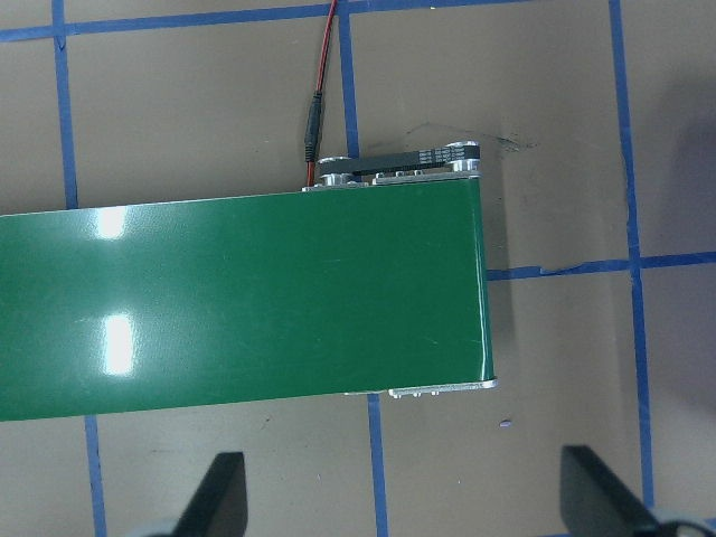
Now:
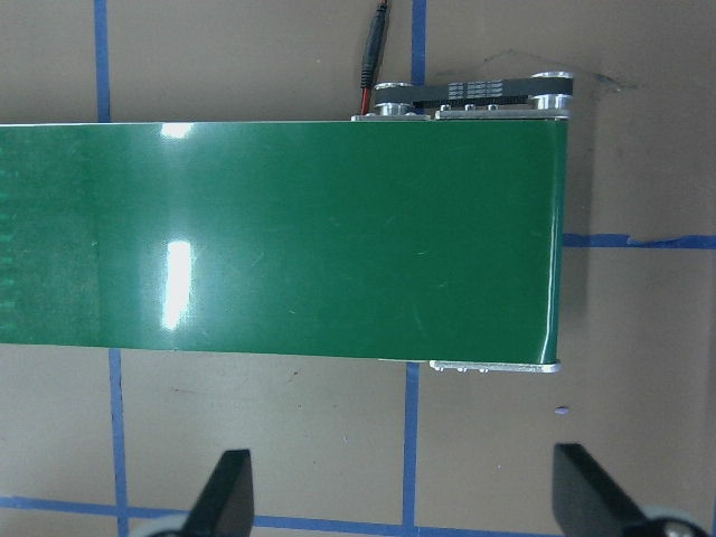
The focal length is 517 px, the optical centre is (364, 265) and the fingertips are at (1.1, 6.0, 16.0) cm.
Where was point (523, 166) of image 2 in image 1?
[447, 218]
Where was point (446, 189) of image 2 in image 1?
[387, 242]
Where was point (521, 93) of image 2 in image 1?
[439, 160]
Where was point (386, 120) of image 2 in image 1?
[331, 189]
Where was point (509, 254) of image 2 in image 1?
[444, 291]
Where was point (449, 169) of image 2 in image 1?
[387, 226]
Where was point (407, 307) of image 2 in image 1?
[364, 344]
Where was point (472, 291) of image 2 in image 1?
[417, 325]
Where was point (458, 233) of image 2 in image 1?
[399, 278]
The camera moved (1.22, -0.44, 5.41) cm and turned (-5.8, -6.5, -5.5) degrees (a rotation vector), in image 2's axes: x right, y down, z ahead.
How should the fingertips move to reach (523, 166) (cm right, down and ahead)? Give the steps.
Match in image 1: (447, 218)
Lens distortion: small
Corrected for the turn = (447, 218) rotated by (5.8, 6.5, 5.5) degrees = (517, 174)
Shift in y = 174 - 166 = 8 px, too small to triangulate
Depth ≈ 31.5 cm
Right of the camera = (x - centre x) · depth / focal length = (523 - 364) · 31.5 / 517 = 9.7 cm
Down from the camera = (y - centre y) · depth / focal length = (166 - 265) · 31.5 / 517 = -6.0 cm
Offset = (right, down, depth) - fingertips = (9.7, -6.0, 31.5) - (1.1, 6.0, 16.0) = (8.6, -12.0, 15.5) cm
Would closing now pinch that exact spot? no
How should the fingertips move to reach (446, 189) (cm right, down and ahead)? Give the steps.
Match in image 1: (387, 242)
Lens distortion: small
Corrected for the turn = (387, 242) rotated by (5.8, 6.5, 5.5) degrees = (451, 194)
Shift in x = 451 - 446 = 5 px, too small to triangulate
Depth ≈ 32.1 cm
Right of the camera = (x - centre x) · depth / focal length = (446 - 364) · 32.1 / 517 = 5.1 cm
Down from the camera = (y - centre y) · depth / focal length = (189 - 265) · 32.1 / 517 = -4.7 cm
Offset = (right, down, depth) - fingertips = (5.1, -4.7, 32.1) - (1.1, 6.0, 16.0) = (4.0, -10.7, 16.1) cm
Would closing now pinch that exact spot? no
